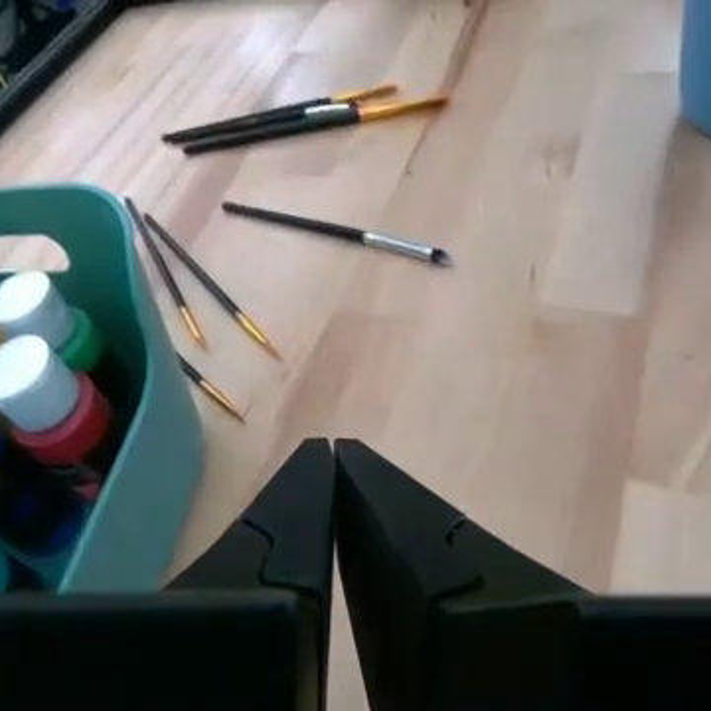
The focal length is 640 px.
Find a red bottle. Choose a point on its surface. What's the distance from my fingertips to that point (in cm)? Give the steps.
Where the fingertips would meet: at (333, 472), depth ≈ 11.0 cm
Red bottle: at (56, 407), depth ≈ 21.8 cm
Ahead = object depth − fingertip depth = 21.8 − 11.0 = 10.8 cm
Right of the fingertips ≈ -8.4 cm
Down from the fingertips ≈ -0.3 cm
Straight-line distance = √(ahead² + right² + down²) = √(10.8² + (-8.4)² + (-0.3)²) = 13.7 cm
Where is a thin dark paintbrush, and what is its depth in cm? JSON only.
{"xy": [160, 234], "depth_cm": 40.7}
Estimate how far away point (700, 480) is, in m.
0.23
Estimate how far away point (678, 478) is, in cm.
22.9
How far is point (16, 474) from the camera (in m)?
0.25
